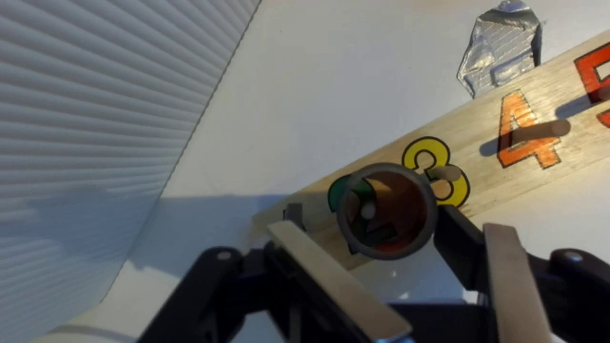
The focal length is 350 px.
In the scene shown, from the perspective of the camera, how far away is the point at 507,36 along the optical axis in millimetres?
184

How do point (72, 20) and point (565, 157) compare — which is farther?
point (565, 157)

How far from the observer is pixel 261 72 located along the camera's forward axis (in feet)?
0.70

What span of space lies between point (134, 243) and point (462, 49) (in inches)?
9.20

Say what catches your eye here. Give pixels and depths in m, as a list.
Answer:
- white box (110, 110): 0.153 m
- peg (367, 210): 0.169 m
- numbered wooden strip (472, 137): 0.182 m

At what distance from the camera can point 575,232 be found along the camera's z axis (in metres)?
0.18

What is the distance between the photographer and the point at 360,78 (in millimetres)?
201

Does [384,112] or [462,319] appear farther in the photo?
[384,112]

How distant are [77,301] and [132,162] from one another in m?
0.10

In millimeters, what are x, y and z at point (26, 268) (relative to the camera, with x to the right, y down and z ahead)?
(-127, 43, 159)

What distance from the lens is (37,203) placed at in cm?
14.5

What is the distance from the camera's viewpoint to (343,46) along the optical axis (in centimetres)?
20.3

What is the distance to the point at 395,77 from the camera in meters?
0.20

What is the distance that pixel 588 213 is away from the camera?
6.96 inches

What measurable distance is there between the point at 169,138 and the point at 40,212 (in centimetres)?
7.3

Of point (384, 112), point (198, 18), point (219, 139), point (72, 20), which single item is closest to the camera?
point (72, 20)

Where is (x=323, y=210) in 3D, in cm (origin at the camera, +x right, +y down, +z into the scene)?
(1.0, 2.1, 20.0)

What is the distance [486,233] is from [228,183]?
14.8cm
